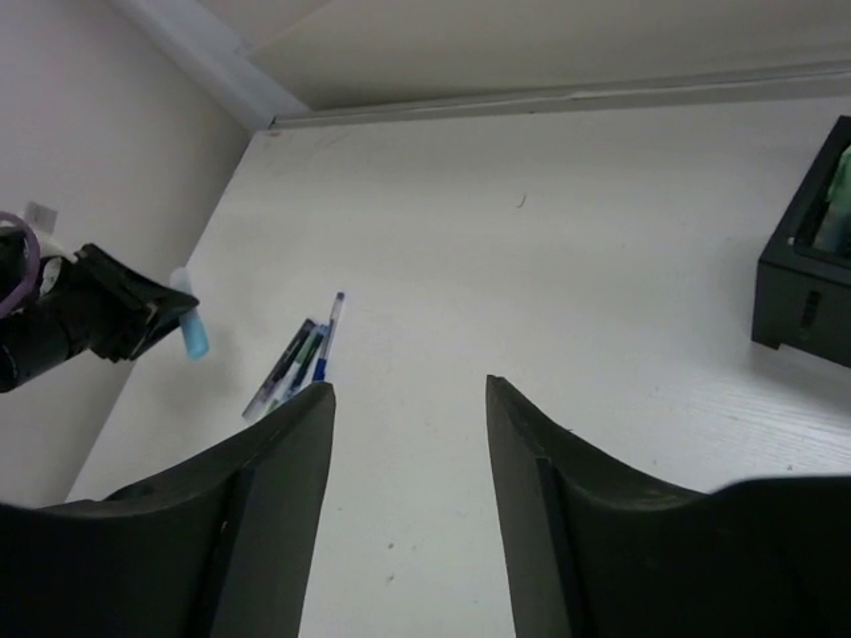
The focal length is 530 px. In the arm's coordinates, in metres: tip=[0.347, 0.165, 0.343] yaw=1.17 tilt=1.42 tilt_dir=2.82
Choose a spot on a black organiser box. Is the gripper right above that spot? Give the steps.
Black organiser box: pixel (802, 305)
Where the gripper would land: (618, 534)
Gap right in the picture ≈ 0.146 m
Gap up in the picture ≈ 0.105 m
Picture right, in the arm's axes = (cos(yaw), sin(yaw)) = (cos(1.17), sin(1.17)) = (0.390, 0.921)
Picture up, in the arm's axes = (-sin(yaw), cos(yaw)) = (-0.921, 0.390)
Move = gap right × picture right + gap up × picture up = 0.146 × (0.390, 0.921) + 0.105 × (-0.921, 0.390) = (-0.040, 0.175) m
New position = tip + move = (0.347, 0.165) + (-0.040, 0.175) = (0.307, 0.340) m
Distance to move = √((-0.040)² + 0.175²) = 0.180 m
Lined up (within 0.02 m)? 0.180 ≥ 0.02, so no
